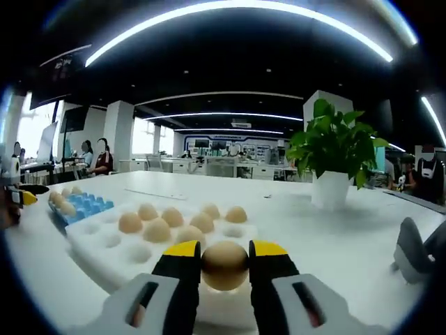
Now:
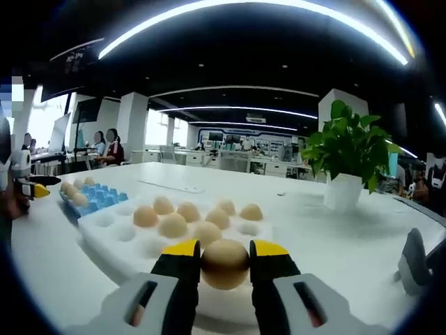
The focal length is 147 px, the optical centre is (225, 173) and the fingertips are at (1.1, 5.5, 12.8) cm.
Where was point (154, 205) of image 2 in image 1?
[138, 211]
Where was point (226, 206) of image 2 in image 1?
[211, 211]
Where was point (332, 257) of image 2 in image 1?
[323, 254]
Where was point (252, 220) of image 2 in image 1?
[237, 223]
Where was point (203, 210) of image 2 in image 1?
[187, 215]
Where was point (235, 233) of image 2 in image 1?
[219, 236]
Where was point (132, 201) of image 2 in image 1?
[118, 208]
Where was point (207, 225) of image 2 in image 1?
[191, 230]
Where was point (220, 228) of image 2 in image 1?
[204, 232]
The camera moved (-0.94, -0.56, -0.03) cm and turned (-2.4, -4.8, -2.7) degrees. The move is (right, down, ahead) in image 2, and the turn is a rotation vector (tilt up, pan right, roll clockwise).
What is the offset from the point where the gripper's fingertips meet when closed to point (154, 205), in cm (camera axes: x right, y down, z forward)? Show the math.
In image 1: (138, 211)
Lens distortion: too large to triangulate
Depth by eye ≈ 24.5 cm
Right of the camera ≈ -13.2 cm
Down from the camera ≈ 5.9 cm
Offset = (right, down, depth) − fingertips = (-13.2, 5.9, 24.5) − (1.1, 5.5, 12.8) = (-14.3, 0.4, 11.7) cm
Is that point where the fingertips would close? no
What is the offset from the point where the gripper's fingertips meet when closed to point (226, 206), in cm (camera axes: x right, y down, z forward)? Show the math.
In image 1: (211, 211)
Lens distortion: small
With the camera's turn undone = (211, 211) rotated by (2.4, 4.8, 2.7) degrees = (222, 204)
Disparity in x = 222 − 226 = -4 px, too small to triangulate
Depth by eye ≈ 26.4 cm
Right of the camera ≈ 0.3 cm
Down from the camera ≈ 6.2 cm
Offset = (right, down, depth) − fingertips = (0.3, 6.2, 26.4) − (1.1, 5.5, 12.8) = (-0.8, 0.7, 13.6) cm
Is that point where the fingertips would close? no
